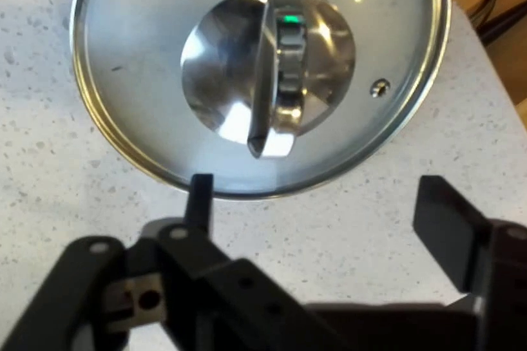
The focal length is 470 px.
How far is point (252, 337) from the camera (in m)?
0.081
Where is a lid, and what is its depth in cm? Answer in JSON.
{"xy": [147, 73], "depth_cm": 22.5}
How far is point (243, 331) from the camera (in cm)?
8.3
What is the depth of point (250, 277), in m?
0.095
